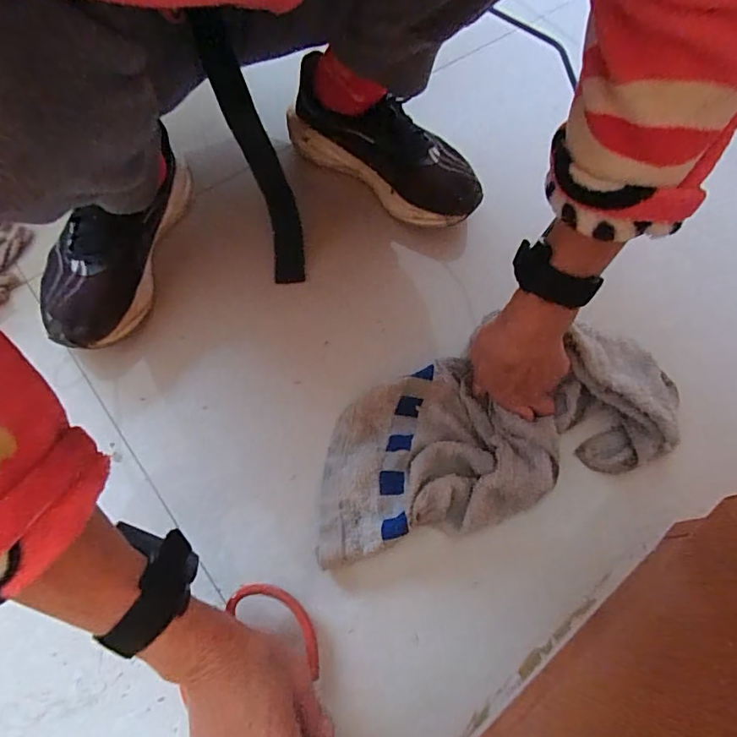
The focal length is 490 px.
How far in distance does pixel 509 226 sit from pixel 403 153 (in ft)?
0.607

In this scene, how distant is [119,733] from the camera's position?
0.372 meters

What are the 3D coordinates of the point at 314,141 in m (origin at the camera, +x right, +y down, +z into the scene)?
(-0.063, -0.266, 0.577)

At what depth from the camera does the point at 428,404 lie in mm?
475

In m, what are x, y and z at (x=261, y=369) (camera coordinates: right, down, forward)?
(-0.108, 0.001, 0.496)

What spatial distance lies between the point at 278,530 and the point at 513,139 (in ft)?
1.801

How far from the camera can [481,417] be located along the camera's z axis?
46.7 cm

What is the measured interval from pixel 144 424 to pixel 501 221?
494mm

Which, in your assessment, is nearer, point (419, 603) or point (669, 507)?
point (419, 603)

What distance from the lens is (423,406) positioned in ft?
1.559

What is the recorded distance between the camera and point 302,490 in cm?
44.9

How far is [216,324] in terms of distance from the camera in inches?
20.20

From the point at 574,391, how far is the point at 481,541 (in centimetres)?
16.7

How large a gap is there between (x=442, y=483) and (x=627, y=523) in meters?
0.179

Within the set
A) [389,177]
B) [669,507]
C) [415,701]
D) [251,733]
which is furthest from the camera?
[389,177]

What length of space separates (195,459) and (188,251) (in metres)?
0.241

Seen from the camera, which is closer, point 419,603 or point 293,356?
point 419,603

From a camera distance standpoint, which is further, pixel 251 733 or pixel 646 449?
pixel 646 449

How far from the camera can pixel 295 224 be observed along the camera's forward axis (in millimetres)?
527

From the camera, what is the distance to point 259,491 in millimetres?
449

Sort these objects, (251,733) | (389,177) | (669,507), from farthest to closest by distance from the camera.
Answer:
(389,177)
(669,507)
(251,733)

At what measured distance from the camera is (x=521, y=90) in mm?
617

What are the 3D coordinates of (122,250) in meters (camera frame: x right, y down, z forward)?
(-0.236, -0.113, 0.472)
